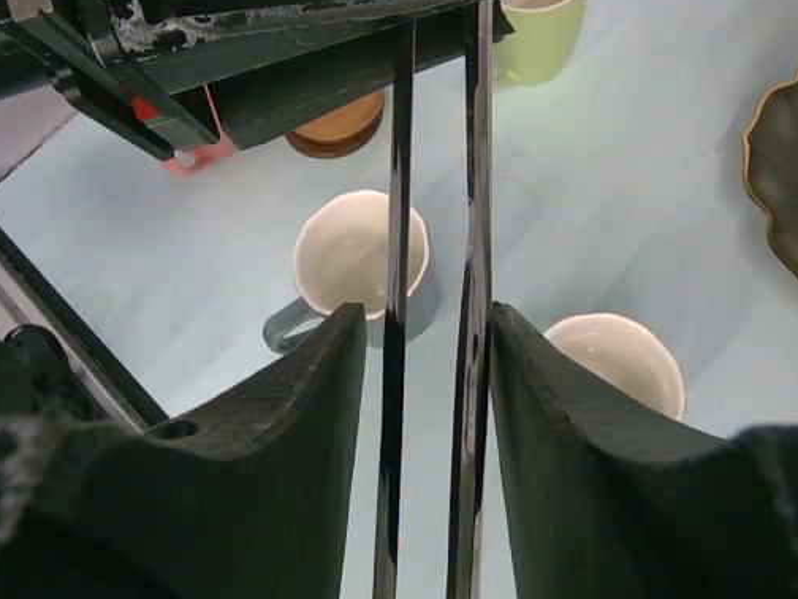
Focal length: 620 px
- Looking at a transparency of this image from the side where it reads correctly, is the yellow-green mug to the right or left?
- Right.
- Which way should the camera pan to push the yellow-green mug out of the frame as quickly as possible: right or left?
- Left.
